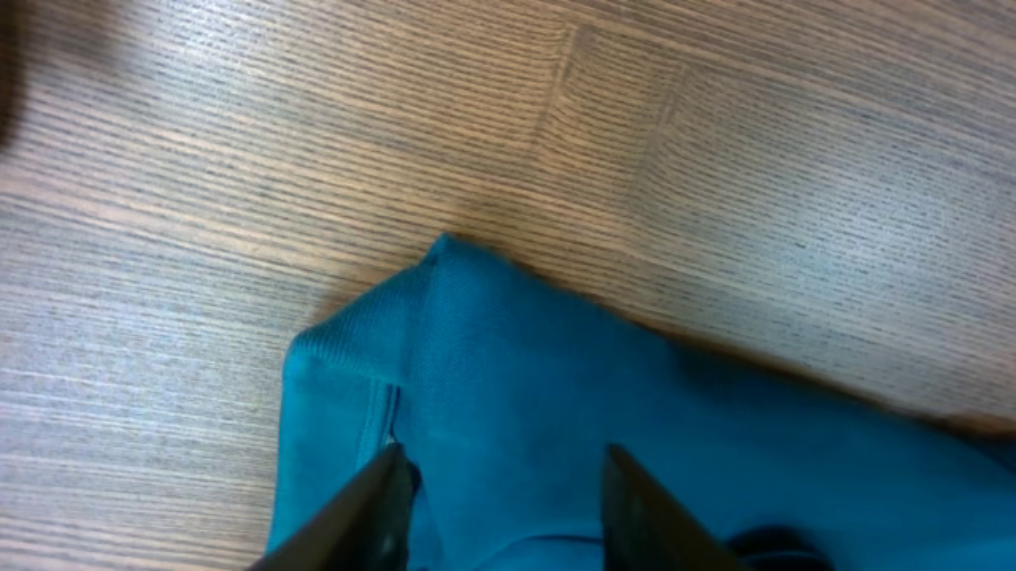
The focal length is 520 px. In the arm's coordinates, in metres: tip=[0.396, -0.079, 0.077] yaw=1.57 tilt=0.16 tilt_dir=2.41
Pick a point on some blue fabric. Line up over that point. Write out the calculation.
Blue fabric: at (470, 362)
Where the gripper would land: (484, 326)
Offset right in the image ≈ -0.004 m
Offset up in the image ≈ -0.012 m
Image right, in the arm's axes = (cos(yaw), sin(yaw)) = (cos(1.57), sin(1.57)) = (0.001, 1.000)
Image up, in the arm's axes = (-sin(yaw), cos(yaw)) = (-1.000, 0.001)
Move = offset right × image right + offset up × image up = -0.004 × (0.001, 1.000) + (-0.012) × (-1.000, 0.001) = (0.012, -0.004) m
New position = tip + move = (0.396, -0.079) + (0.012, -0.004) = (0.408, -0.083) m
Distance to move = √(0.012² + (-0.004)²) = 0.013 m
Lined up to begin with (within 0.02 m)? 0.013 < 0.02, so yes
